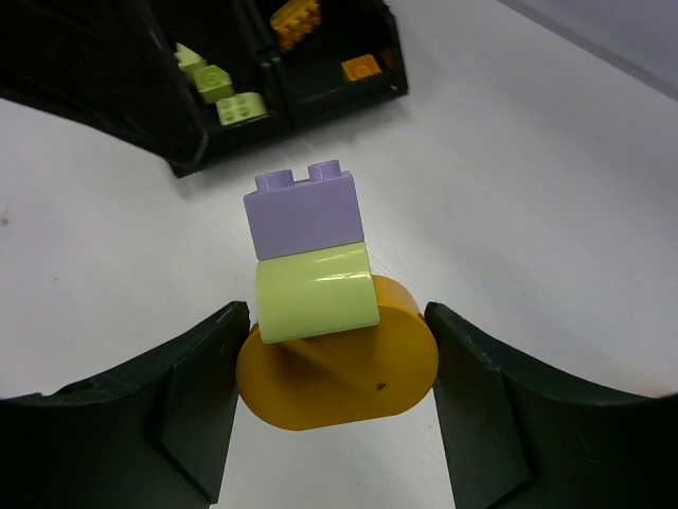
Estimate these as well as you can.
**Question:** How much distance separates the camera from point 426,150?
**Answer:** Roughly 16.2 inches from the viewpoint.

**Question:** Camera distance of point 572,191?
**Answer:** 15.2 inches, roughly.

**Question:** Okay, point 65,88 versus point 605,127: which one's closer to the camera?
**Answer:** Point 65,88 is in front.

